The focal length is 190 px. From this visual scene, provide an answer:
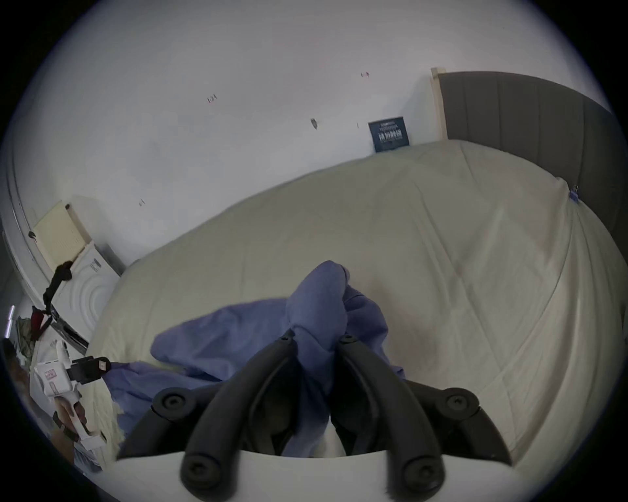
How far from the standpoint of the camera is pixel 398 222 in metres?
0.30

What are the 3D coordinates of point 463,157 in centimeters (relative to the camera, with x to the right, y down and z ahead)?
(43.7, -27.4, 38.2)

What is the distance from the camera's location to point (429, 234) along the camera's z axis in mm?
254

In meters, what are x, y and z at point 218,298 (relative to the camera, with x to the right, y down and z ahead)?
(-0.180, 0.090, 0.315)

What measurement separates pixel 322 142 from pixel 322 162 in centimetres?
8.8

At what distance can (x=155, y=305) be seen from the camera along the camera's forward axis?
38.1 centimetres

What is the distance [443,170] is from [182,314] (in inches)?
27.77

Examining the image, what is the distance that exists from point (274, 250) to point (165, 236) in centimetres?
91.5

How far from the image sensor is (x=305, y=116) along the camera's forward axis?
23.99 inches

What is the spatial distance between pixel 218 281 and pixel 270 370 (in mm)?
343

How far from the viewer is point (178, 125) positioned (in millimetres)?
530

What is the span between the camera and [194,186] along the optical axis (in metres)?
0.71

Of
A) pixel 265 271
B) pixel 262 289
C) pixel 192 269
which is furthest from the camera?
pixel 192 269

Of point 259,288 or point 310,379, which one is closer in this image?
point 310,379

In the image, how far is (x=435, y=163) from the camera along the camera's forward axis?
0.41m

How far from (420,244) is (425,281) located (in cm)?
6.6

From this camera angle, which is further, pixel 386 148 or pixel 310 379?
pixel 386 148

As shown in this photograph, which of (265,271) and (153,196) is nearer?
(265,271)

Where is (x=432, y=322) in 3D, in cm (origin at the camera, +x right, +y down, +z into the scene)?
(13.0, 7.8, 16.8)

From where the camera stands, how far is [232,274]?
35.9 cm

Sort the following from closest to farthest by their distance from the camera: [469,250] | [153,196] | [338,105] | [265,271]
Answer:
1. [469,250]
2. [265,271]
3. [338,105]
4. [153,196]

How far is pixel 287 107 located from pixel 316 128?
14.8 centimetres

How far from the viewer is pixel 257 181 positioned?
2.462 feet
